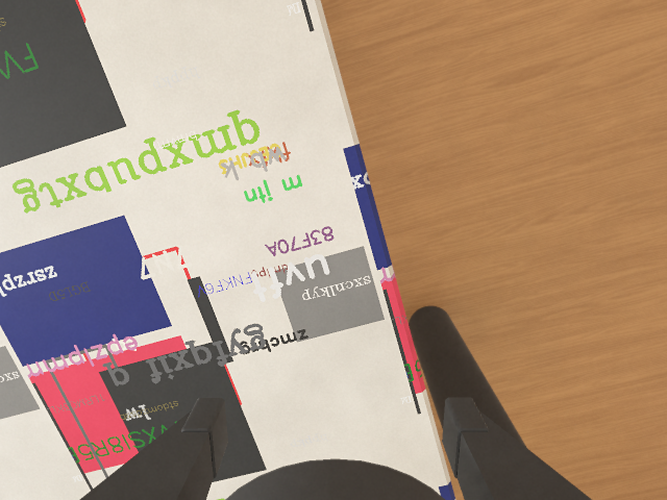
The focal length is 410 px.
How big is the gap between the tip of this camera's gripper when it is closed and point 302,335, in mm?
45

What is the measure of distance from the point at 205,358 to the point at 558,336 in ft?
2.901

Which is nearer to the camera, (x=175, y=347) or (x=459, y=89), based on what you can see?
(x=175, y=347)

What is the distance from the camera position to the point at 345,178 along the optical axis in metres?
0.160

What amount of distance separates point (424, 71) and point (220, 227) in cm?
68.9

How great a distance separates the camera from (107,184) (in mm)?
162

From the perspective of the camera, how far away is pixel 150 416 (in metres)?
0.190

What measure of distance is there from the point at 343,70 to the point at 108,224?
0.668m

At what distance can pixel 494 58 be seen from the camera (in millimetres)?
735

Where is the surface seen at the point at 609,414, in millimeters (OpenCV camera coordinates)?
(614, 366, 922)

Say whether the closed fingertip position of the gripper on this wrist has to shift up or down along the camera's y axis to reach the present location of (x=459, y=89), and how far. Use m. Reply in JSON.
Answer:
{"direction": "up", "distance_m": 0.350}

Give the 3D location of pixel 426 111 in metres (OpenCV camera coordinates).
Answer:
(0.172, -0.254, 0.762)

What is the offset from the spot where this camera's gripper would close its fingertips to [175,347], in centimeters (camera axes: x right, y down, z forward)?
(-6.9, -1.5, 4.1)

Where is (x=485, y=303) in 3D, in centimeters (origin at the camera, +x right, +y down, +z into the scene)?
(31.5, 11.1, 85.9)

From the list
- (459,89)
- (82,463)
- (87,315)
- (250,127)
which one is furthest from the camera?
(459,89)

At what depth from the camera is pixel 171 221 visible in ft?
0.543

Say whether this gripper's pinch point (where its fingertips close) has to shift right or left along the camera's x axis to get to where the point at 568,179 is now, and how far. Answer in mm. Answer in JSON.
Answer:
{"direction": "right", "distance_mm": 447}

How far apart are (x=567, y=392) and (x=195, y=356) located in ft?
3.167

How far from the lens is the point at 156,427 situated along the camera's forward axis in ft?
0.629

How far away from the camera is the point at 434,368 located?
0.666 meters

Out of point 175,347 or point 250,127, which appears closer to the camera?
point 250,127

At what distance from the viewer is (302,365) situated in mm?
181

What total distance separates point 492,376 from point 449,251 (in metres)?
0.305

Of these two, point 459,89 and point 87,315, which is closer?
point 87,315

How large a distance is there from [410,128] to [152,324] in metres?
0.683

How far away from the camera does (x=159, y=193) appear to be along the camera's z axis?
0.163 m

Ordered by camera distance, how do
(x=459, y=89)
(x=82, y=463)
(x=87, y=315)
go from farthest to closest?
(x=459, y=89), (x=82, y=463), (x=87, y=315)
